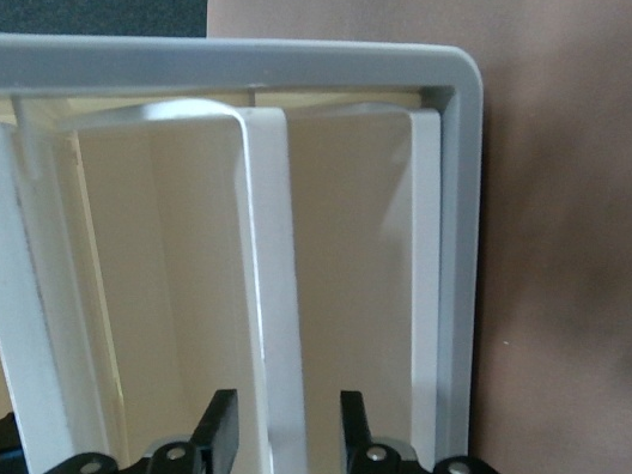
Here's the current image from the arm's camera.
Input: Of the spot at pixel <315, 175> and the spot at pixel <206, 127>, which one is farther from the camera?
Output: the spot at pixel <315, 175>
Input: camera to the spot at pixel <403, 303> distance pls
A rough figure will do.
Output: 19 cm
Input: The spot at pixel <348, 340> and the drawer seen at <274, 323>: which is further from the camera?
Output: the spot at pixel <348, 340>
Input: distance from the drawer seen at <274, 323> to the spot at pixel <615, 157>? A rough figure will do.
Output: 11 cm
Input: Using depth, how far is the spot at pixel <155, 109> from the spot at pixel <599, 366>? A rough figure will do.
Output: 15 cm
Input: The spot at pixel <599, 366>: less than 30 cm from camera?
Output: yes
